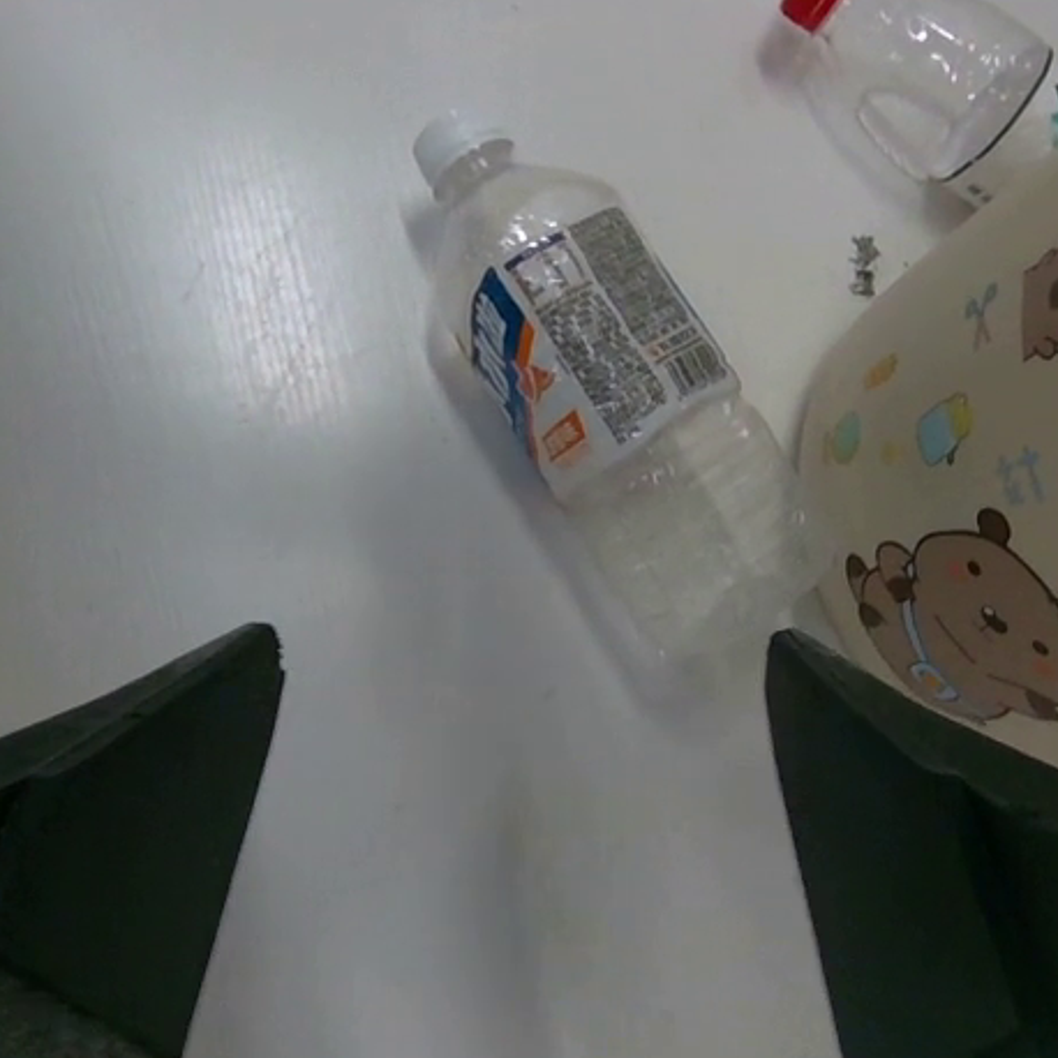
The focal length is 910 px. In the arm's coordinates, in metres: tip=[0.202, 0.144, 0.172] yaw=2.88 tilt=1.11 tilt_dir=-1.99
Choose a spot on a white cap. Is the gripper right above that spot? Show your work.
White cap: at (458, 132)
Spot straight below the gripper: (393, 687)
Gap right in the image ≈ 0.008 m
Gap up in the image ≈ 0.177 m
Image right, in the arm's axes = (cos(yaw), sin(yaw)) = (cos(2.88), sin(2.88)) = (-0.966, 0.259)
Image up, in the arm's axes = (-sin(yaw), cos(yaw)) = (-0.259, -0.966)
Move = gap right × image right + gap up × image up = 0.008 × (-0.966, 0.259) + 0.177 × (-0.259, -0.966) = (-0.054, -0.169) m
Target = tip + move = (0.202, 0.144) + (-0.054, -0.169) = (0.148, -0.025) m
Distance to move = √((-0.054)² + (-0.169)²) = 0.177 m
Lined up (within 0.02 m)? 0.177 ≥ 0.02, so no
